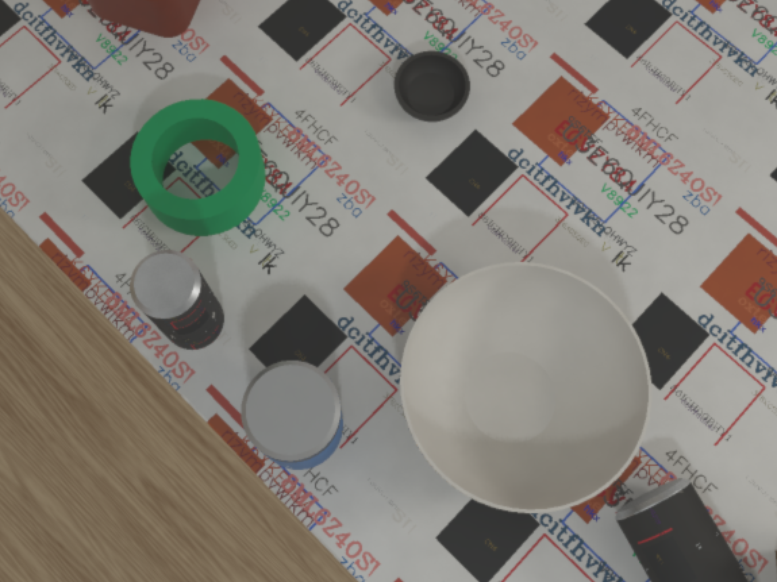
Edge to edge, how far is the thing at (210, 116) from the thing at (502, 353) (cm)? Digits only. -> 19
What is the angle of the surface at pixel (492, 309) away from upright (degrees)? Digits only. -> 44
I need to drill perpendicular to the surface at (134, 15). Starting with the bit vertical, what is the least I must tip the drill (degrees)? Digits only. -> 90
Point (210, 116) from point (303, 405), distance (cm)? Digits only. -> 28
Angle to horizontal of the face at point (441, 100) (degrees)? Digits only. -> 0
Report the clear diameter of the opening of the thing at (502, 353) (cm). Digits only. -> 19
